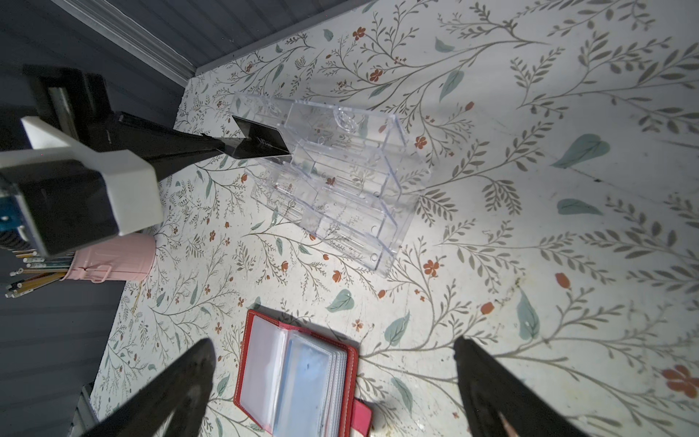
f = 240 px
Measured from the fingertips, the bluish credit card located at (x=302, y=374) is 18.3 centimeters away.
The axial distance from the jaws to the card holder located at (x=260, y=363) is 11.8 centimeters.
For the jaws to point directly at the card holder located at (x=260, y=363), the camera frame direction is down.
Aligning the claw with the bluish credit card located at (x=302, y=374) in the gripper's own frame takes 3.8 centimeters to the left and 15.5 centimeters down.
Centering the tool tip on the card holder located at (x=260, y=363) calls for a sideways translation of 9.2 centimeters to the left.
